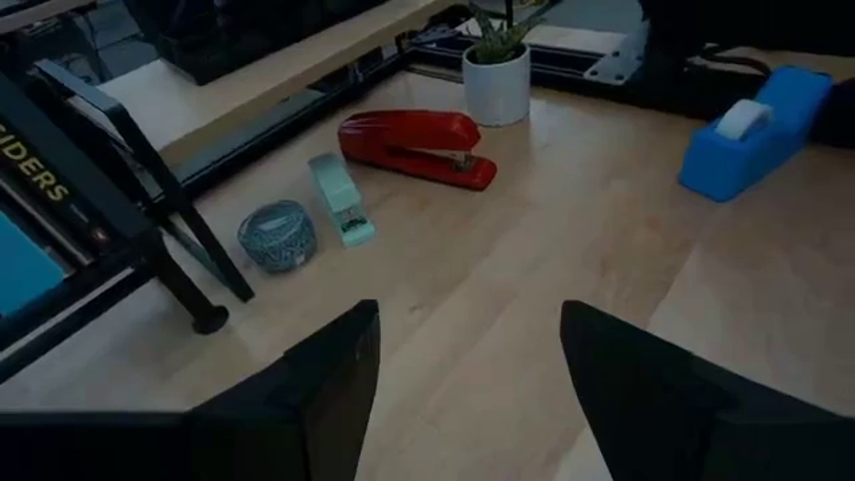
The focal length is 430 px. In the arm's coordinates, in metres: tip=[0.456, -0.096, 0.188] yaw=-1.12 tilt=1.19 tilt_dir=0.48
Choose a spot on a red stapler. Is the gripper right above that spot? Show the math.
Red stapler: pixel (417, 144)
Going straight down, the gripper lands: below the image
Error right in the image ~ -0.034 m
Error up in the image ~ 0.318 m
Image right, in the arm's axes = (cos(yaw), sin(yaw)) = (cos(-1.12), sin(-1.12)) = (0.436, -0.900)
Image up, in the arm's axes = (-sin(yaw), cos(yaw)) = (0.900, 0.436)
Move = error right * image right + error up * image up = -0.034 * (0.436, -0.900) + 0.318 * (0.900, 0.436) = (0.271, 0.169) m
New position = tip + move = (0.456, -0.096) + (0.271, 0.169) = (0.727, 0.073) m
Distance to move = sqrt(0.271**2 + 0.169**2) = 0.319 m
Lined up (within 0.02 m)? 0.319 >= 0.02, so no
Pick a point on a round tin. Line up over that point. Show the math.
Round tin: pixel (278, 234)
Going straight down, the gripper lands: below the image
Error right in the image ~ -0.151 m
Error up in the image ~ 0.209 m
Image right, in the arm's axes = (cos(yaw), sin(yaw)) = (cos(-1.12), sin(-1.12)) = (0.436, -0.900)
Image up, in the arm's axes = (-sin(yaw), cos(yaw)) = (0.900, 0.436)
Move = error right * image right + error up * image up = -0.151 * (0.436, -0.900) + 0.209 * (0.900, 0.436) = (0.122, 0.227) m
New position = tip + move = (0.456, -0.096) + (0.122, 0.227) = (0.578, 0.131) m
Distance to move = sqrt(0.122**2 + 0.227**2) = 0.258 m
Lined up to begin with (within 0.02 m)? 0.258 >= 0.02, so no
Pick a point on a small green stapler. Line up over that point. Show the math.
Small green stapler: pixel (339, 201)
Going straight down, the gripper lands: below the image
Error right in the image ~ -0.100 m
Error up in the image ~ 0.235 m
Image right, in the arm's axes = (cos(yaw), sin(yaw)) = (cos(-1.12), sin(-1.12)) = (0.436, -0.900)
Image up, in the arm's axes = (-sin(yaw), cos(yaw)) = (0.900, 0.436)
Move = error right * image right + error up * image up = -0.100 * (0.436, -0.900) + 0.235 * (0.900, 0.436) = (0.168, 0.192) m
New position = tip + move = (0.456, -0.096) + (0.168, 0.192) = (0.624, 0.096) m
Distance to move = sqrt(0.168**2 + 0.192**2) = 0.255 m
Lined up to begin with (within 0.02 m)? 0.255 >= 0.02, so no
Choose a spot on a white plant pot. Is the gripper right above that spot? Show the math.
White plant pot: pixel (497, 82)
Going straight down, the gripper lands: below the image
Error right in the image ~ 0.053 m
Error up in the image ~ 0.392 m
Image right, in the arm's axes = (cos(yaw), sin(yaw)) = (cos(-1.12), sin(-1.12)) = (0.436, -0.900)
Image up, in the arm's axes = (-sin(yaw), cos(yaw)) = (0.900, 0.436)
Move = error right * image right + error up * image up = 0.053 * (0.436, -0.900) + 0.392 * (0.900, 0.436) = (0.376, 0.123) m
New position = tip + move = (0.456, -0.096) + (0.376, 0.123) = (0.832, 0.027) m
Distance to move = sqrt(0.376**2 + 0.123**2) = 0.396 m
Lined up (within 0.02 m)? 0.396 >= 0.02, so no
